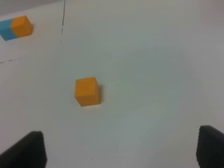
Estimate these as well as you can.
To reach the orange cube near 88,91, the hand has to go left.
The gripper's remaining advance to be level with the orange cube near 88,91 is 21.7 centimetres.
